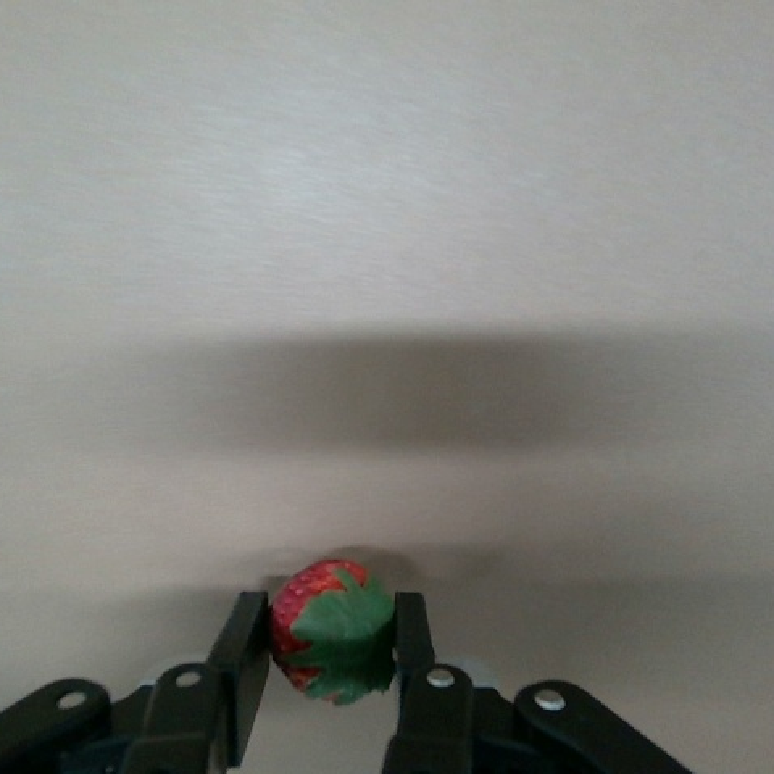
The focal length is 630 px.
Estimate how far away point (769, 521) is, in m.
0.158
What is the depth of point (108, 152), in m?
0.151
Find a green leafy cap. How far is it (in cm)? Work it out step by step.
Location: (331, 626)
Endpoints: (334, 702), (354, 580)
Size in pixels = √((354 − 334)² + (702 − 580)²) = 124 px
Actual size ≈ 2.8 cm
Distance from the camera = focal length × actual size / size in pixels = 630 × 2.8 / 124 = 14.2 cm
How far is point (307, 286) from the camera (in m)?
0.154
